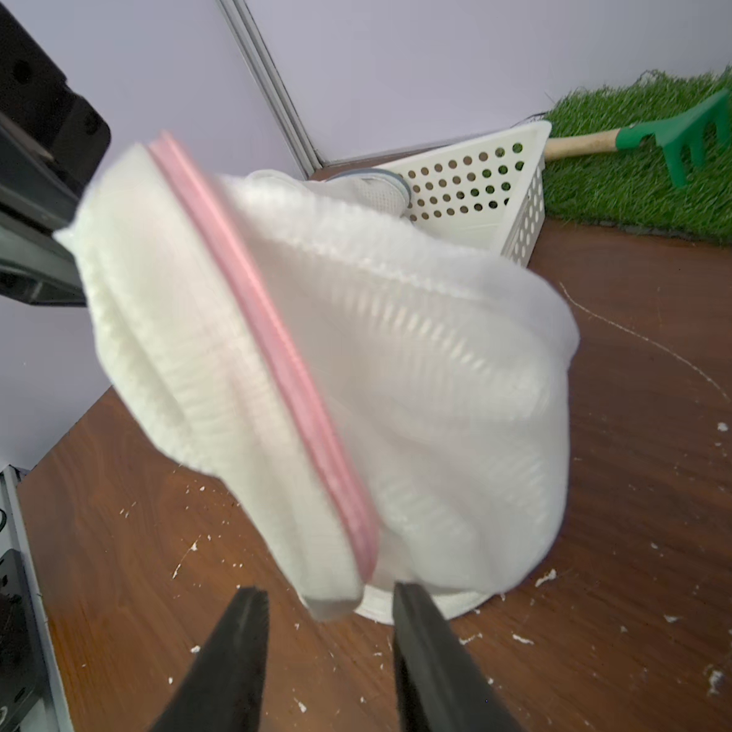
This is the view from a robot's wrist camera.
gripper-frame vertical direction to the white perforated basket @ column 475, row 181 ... Up.
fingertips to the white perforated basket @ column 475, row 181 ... 40.7 centimeters.
